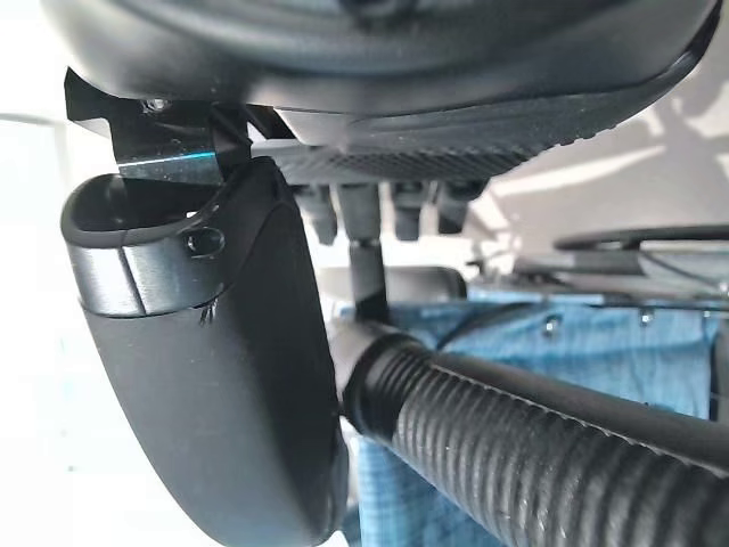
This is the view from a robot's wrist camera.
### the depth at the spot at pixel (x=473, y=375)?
0.101 m

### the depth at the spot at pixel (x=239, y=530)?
0.084 m

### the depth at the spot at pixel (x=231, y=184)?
0.062 m

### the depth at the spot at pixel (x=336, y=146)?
0.074 m

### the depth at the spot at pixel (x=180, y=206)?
0.060 m

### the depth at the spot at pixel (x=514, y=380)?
0.095 m

